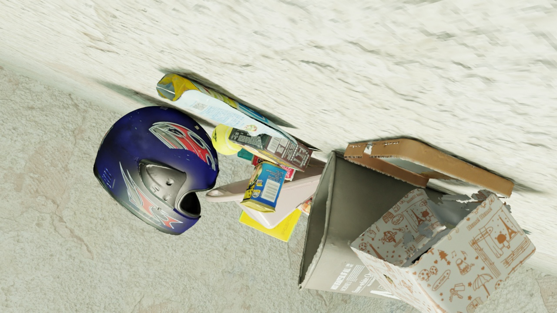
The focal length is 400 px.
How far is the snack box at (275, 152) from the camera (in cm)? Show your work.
Opposite edges: (229, 135), (309, 159)
True size ≈ 15.0 cm
Size in pixels = √((309 − 229)² + (159 − 135)²) = 84 px
Distance = focal length × true size ÷ size in pixels = 400 × 15.0 ÷ 84 = 71.4 cm
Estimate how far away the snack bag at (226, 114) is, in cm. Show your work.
Opposite edges: (158, 81), (297, 143)
True size ≈ 21.1 cm
Size in pixels = √((297 − 158)² + (143 − 81)²) = 152 px
Distance = focal length × true size ÷ size in pixels = 400 × 21.1 ÷ 152 = 55.5 cm
